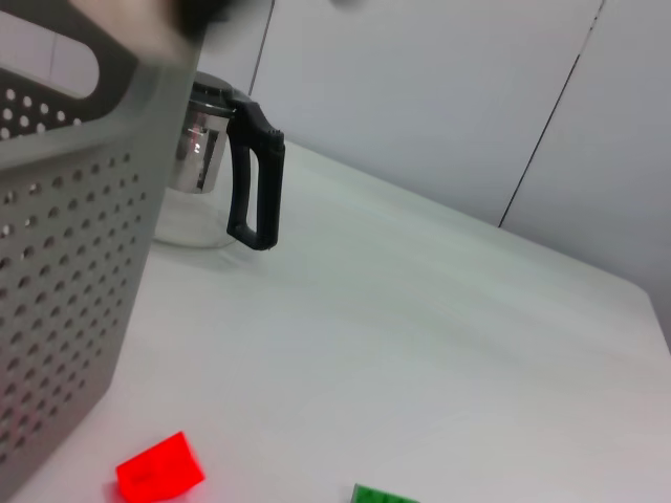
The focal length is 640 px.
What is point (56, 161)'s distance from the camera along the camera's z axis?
0.608 ft

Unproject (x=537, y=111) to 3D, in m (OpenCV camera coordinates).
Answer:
(0.261, -0.181, 0.805)

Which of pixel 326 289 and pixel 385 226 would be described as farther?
pixel 385 226

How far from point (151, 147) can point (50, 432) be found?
0.121 metres

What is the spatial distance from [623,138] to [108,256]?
0.715 meters

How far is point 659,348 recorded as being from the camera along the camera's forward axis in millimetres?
641

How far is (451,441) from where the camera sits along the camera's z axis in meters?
0.382

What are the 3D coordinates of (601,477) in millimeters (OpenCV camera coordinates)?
(168, 137, 398)

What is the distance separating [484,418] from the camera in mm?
417

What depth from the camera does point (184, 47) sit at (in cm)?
22.7

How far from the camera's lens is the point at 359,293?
0.528 meters

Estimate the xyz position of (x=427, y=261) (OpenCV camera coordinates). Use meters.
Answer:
(0.100, 0.006, 0.646)

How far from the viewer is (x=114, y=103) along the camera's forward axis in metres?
0.303

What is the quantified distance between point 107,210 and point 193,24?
0.073 metres

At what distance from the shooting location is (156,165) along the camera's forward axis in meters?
0.256

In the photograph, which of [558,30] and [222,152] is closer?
[222,152]

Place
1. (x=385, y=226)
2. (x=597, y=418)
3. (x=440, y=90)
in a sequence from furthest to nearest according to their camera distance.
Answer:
(x=440, y=90)
(x=385, y=226)
(x=597, y=418)

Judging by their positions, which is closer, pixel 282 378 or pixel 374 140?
pixel 282 378

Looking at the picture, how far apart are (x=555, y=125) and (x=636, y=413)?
0.422 m

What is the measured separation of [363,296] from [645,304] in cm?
41.0

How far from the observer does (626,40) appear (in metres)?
0.753

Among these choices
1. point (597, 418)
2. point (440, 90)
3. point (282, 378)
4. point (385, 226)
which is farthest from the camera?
point (440, 90)
